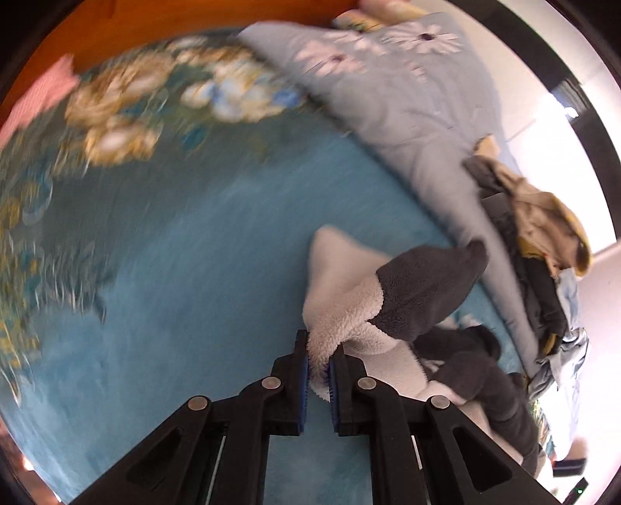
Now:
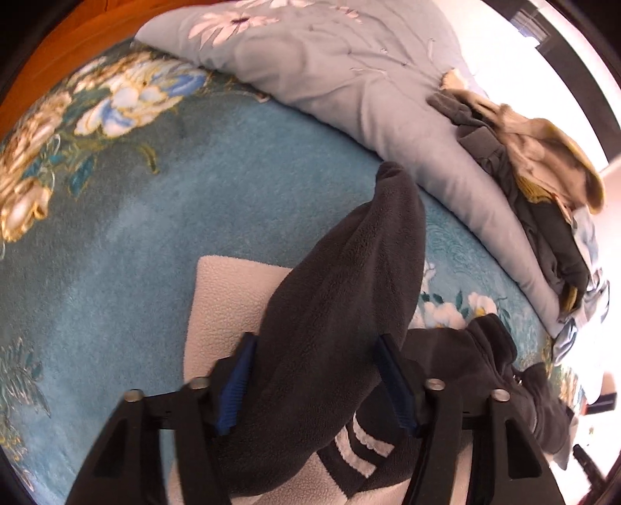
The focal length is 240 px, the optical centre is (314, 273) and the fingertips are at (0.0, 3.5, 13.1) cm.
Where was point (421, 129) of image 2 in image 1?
[454, 187]
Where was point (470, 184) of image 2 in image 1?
[480, 234]
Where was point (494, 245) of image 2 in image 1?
[490, 284]
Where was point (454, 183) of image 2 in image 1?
[469, 232]
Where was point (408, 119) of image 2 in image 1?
[446, 177]
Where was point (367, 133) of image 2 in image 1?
[415, 182]
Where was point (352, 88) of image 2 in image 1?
[414, 146]
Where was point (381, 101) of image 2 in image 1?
[430, 160]
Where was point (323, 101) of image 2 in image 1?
[391, 150]
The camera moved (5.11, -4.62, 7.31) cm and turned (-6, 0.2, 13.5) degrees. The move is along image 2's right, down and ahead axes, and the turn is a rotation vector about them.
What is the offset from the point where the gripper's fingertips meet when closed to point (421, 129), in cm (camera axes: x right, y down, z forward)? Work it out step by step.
Match in image 1: (454, 187)
Lens distortion: too large to triangulate
Estimated depth ≈ 21.7 cm
Right of the camera ≈ 12.2 cm
Down from the camera ≈ -16.4 cm
Offset = (right, down, depth) − fingertips = (12.2, -16.4, 21.7) − (0.0, 3.5, 13.1) = (12.2, -19.9, 8.6) cm
If I closed now, would that point be between the fingertips? no
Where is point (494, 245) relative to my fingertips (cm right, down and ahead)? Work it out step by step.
Match in image 1: (490, 284)
Lens distortion: too large to triangulate
Estimated depth ≈ 24.2 cm
Right of the camera ≈ 23.1 cm
Down from the camera ≈ -3.5 cm
Offset = (right, down, depth) − fingertips = (23.1, -3.5, 24.2) − (0.0, 3.5, 13.1) = (23.1, -7.0, 11.1) cm
If I closed now, would that point be between the fingertips? no
